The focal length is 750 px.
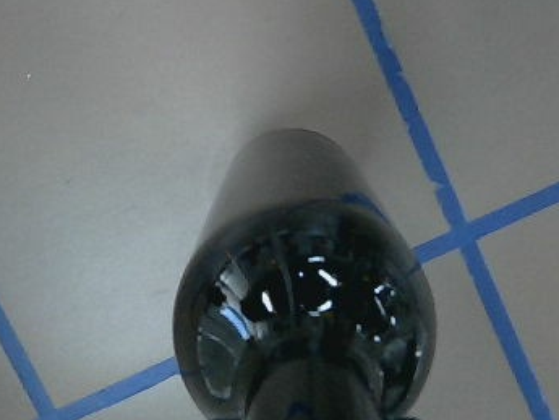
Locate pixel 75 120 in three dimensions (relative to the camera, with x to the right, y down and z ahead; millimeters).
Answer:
(-103, -45, 375)

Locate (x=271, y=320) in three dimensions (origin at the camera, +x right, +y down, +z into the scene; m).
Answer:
(-0.002, 0.026, 0.181)

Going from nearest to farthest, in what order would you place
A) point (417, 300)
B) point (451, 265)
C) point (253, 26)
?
point (417, 300)
point (253, 26)
point (451, 265)

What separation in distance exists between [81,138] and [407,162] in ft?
0.546

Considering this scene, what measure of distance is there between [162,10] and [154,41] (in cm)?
1.6

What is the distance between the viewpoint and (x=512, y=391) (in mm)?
409

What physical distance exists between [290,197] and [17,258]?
228 mm

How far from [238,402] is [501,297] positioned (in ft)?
0.849

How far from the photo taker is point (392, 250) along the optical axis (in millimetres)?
198

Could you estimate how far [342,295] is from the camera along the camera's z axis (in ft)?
0.600

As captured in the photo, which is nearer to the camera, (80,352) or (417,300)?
(417,300)

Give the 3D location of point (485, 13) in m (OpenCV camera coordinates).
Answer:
(0.102, -0.098, 0.373)

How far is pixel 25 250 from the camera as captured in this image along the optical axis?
1.267 ft

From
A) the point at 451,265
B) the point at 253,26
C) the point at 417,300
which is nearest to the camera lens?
the point at 417,300

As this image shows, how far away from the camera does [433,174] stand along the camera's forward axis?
1.267 feet

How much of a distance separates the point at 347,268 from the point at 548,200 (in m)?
0.238

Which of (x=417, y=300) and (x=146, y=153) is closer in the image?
(x=417, y=300)

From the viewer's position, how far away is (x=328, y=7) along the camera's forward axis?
369 mm

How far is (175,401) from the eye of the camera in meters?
0.404

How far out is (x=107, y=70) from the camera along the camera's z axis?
371mm

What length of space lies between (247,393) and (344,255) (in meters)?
0.044

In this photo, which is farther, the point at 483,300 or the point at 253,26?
the point at 483,300

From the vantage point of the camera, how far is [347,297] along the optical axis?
183 millimetres
